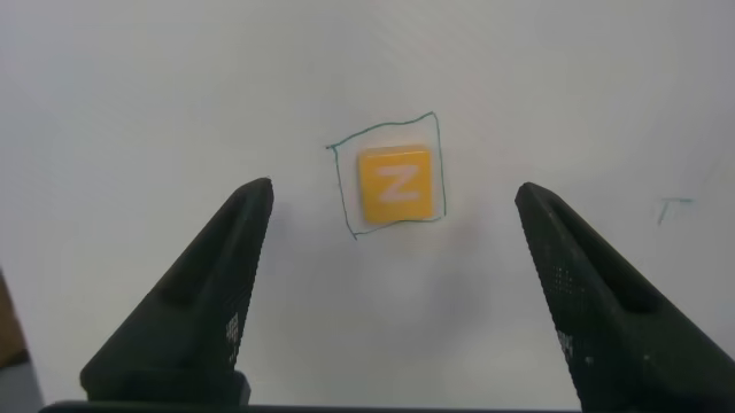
Input: How much is the width of the block?
Output: 0.03 metres
Input: Estimate how far from the lens the block is.
Output: 0.16 metres
